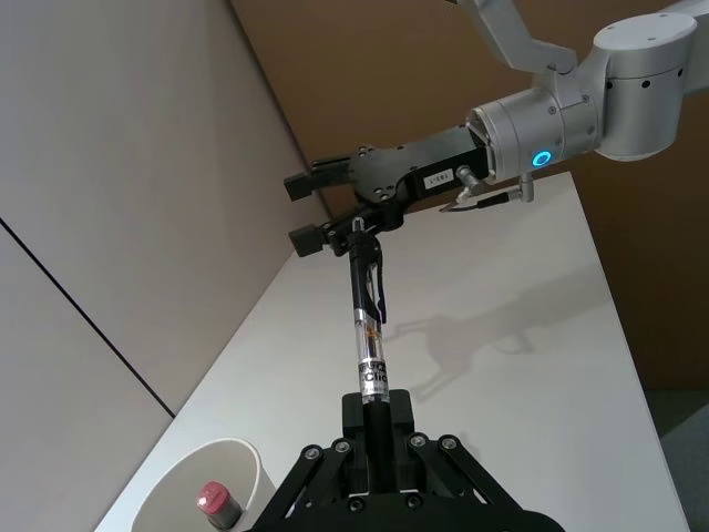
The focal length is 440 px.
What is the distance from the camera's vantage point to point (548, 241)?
57.1 centimetres

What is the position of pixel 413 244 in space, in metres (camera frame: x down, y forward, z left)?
(-0.025, 0.704, -0.092)

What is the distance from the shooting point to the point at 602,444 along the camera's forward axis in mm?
320

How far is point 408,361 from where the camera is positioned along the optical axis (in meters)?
0.469

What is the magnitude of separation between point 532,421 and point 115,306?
451 millimetres

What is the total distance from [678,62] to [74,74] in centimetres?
58.0

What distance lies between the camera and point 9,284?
0.406 meters

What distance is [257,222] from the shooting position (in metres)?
0.755

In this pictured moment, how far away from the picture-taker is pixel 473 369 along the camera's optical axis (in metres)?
0.427

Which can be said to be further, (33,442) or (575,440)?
(33,442)

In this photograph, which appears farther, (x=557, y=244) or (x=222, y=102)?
(x=222, y=102)

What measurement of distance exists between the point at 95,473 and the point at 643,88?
58.6cm

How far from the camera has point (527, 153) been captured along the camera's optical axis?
30.3cm

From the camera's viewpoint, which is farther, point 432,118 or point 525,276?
point 432,118

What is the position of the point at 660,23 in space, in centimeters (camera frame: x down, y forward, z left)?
(-15.6, 28.7, -20.1)

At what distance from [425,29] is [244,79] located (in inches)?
13.00

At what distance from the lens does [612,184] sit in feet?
2.377

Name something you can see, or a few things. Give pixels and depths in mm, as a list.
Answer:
- pen (366,321): 179 mm
